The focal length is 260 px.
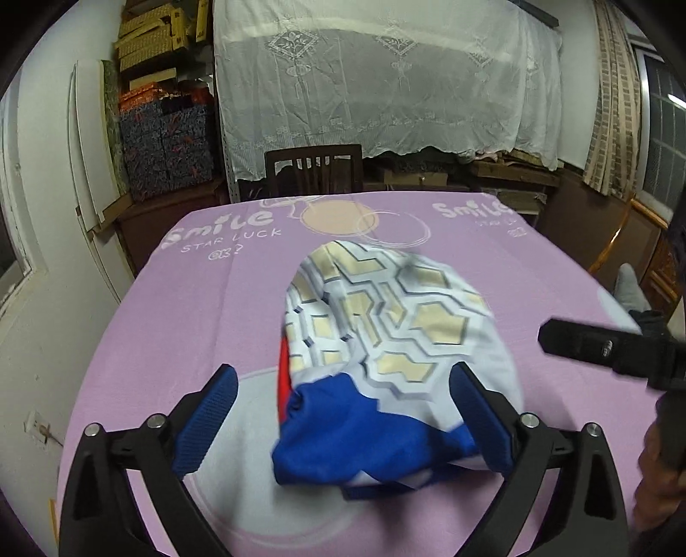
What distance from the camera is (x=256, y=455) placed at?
17.0 cm

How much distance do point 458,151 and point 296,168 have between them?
791 mm

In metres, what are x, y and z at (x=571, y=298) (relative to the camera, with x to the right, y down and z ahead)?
(0.375, 0.011, 0.316)

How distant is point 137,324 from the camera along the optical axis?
10.82 inches

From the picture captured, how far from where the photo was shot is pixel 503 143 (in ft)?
3.359

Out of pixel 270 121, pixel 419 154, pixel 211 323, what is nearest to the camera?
pixel 211 323

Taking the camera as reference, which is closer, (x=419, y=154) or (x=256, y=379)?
(x=256, y=379)

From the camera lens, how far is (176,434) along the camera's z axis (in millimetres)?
61

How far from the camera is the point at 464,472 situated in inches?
5.88

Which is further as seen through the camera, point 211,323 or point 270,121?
point 270,121

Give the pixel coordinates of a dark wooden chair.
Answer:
(313,167)

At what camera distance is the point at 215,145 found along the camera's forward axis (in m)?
1.063

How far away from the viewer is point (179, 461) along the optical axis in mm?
55

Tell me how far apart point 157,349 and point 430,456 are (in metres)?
0.292

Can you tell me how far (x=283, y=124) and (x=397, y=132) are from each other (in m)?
0.504

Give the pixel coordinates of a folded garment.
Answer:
(386, 326)

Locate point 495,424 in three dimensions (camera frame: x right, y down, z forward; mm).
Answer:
(49, 43, 67)

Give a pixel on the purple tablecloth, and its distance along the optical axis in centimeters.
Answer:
[193, 309], 30.3 centimeters

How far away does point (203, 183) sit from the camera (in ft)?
3.740

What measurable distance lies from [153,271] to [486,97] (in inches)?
58.88
